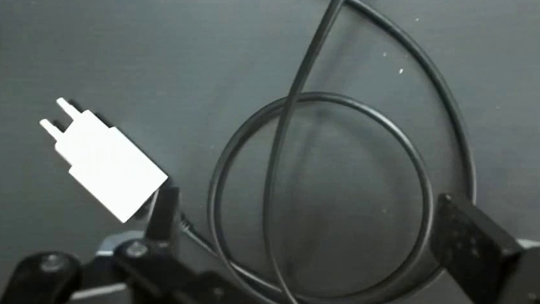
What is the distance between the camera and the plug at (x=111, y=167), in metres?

0.301 m

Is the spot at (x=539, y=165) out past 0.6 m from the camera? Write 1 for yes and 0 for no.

0

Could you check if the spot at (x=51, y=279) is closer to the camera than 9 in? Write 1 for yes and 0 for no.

1

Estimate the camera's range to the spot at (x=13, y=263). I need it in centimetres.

33.2 cm

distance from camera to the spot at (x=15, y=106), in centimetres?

30.5 cm

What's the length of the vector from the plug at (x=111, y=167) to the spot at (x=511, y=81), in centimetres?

24.1 cm

